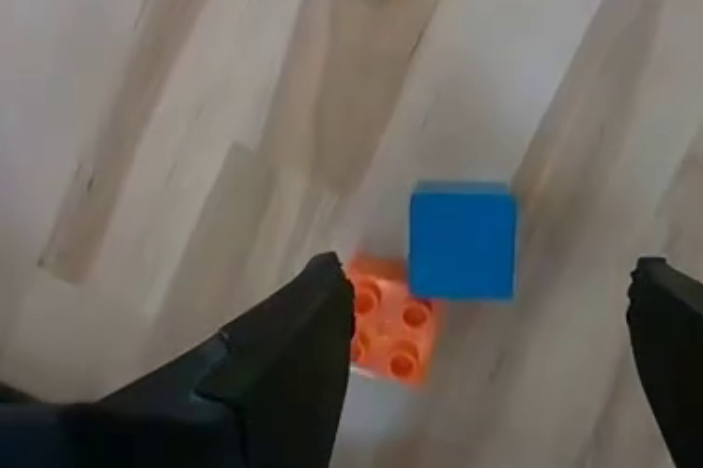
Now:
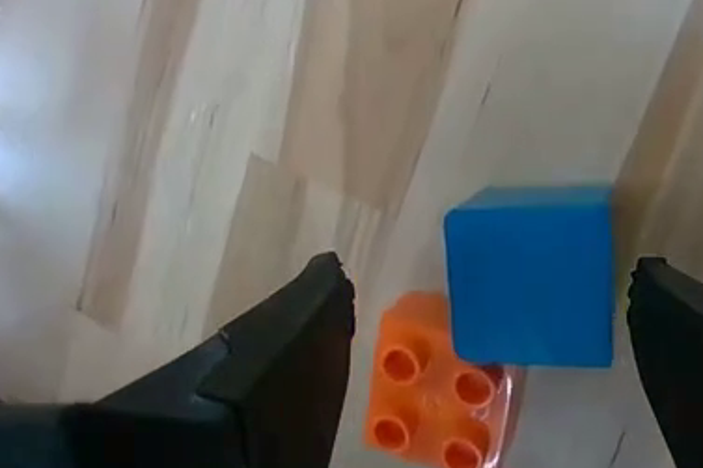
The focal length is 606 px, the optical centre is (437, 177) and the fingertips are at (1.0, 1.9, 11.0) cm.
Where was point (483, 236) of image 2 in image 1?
[436, 213]
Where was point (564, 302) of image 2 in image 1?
[485, 258]
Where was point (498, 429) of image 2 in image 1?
[429, 344]
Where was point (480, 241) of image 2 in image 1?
[434, 216]
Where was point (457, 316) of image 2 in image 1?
[415, 268]
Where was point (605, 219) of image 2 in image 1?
[514, 204]
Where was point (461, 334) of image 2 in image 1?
[417, 281]
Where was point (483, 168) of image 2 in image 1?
[419, 168]
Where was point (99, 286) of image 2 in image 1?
[67, 244]
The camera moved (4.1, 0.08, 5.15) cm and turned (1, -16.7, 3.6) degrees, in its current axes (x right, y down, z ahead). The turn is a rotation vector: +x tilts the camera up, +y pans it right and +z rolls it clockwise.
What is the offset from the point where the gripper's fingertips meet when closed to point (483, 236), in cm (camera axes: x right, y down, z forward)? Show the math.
Same point in image 1: (436, 213)
Lens distortion: small
Corrected for the turn = (436, 213) rotated by (-1, 16.7, -3.6) degrees = (620, 220)
Disparity in x = 620 − 483 = 137 px
Pixels from centre = 620 − 437 = 183 px
Depth = (focal length × move right − pixels from centre × move ahead) / disparity = (606 × 4.1 − 183 × 5.15) / 137 = (2484.6 − 942.45) / 137 = 1542.15 / 137 = 11.3 cm
Right of the camera = (x − centre x) × depth / focal length = (483 − 437) × 11.3 / 606 = 0.9 cm
Down from the camera = (y − centre y) × depth / focal length = (236 − 177) × 11.3 / 606 = 1.1 cm
From the fingertips = (right, down, depth) − fingertips = (0.9, 1.1, 11.3) − (1.0, 1.9, 11.0) = (-0.1, -0.8, 0.3) cm
Between the fingers? maybe
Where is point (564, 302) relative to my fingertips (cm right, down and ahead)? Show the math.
Same point in image 1: (485, 258)
Lens distortion: small
Corrected for the turn = (485, 258) rotated by (-1, 16.7, -3.6) degrees = (679, 266)
Disparity in x = 679 − 564 = 115 px
Pixels from centre = 679 − 437 = 242 px
Depth = (focal length × move right − pixels from centre × move ahead) / disparity = (606 × 4.1 − 242 × 5.15) / 115 = (2484.6 − 1246.3) / 115 = 1238.3 / 115 = 10.8 cm
Right of the camera = (x − centre x) × depth / focal length = (564 − 437) × 10.8 / 606 = 2.3 cm
Down from the camera = (y − centre y) × depth / focal length = (302 − 177) × 10.8 / 606 = 2.2 cm
From the fingertips = (right, down, depth) − fingertips = (2.3, 2.2, 10.8) − (1.0, 1.9, 11.0) = (1.3, 0.3, -0.2) cm
Between the fingers? yes
